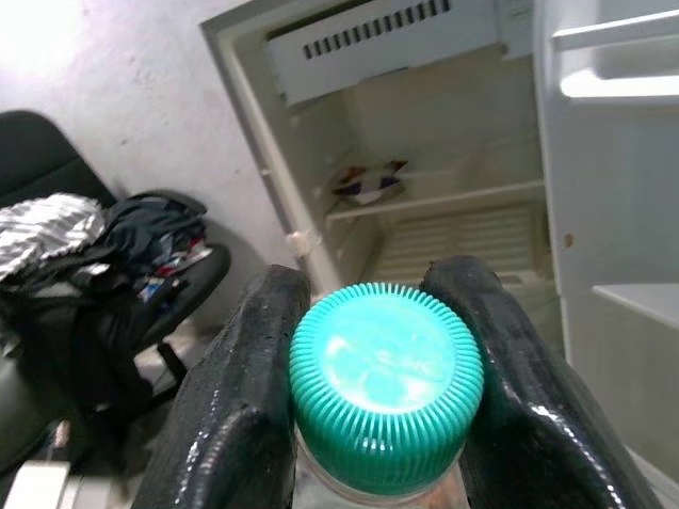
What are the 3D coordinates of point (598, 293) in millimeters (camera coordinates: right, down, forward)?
(276, 42, 451)

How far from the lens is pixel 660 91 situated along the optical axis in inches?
11.17

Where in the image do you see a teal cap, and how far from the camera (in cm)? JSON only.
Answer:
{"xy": [385, 388], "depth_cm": 6.4}

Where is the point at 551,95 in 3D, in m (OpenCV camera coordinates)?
(0.185, -0.138, 0.367)

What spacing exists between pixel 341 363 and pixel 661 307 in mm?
456

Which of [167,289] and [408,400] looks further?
[167,289]

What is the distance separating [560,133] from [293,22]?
17.35 inches

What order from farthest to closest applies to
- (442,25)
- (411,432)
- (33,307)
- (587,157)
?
(33,307) > (442,25) > (587,157) > (411,432)

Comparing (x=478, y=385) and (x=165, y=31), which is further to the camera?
(x=165, y=31)

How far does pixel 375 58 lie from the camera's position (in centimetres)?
61.3

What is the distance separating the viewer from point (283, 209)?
27.99 inches

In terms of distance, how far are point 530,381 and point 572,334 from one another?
1.644 feet

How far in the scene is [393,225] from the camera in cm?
102.2

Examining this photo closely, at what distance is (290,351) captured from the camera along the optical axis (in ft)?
0.23

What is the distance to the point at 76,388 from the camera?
0.89 metres

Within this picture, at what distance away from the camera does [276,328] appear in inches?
2.82

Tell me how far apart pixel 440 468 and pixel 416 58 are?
2.033ft

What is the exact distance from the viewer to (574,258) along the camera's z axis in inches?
17.60
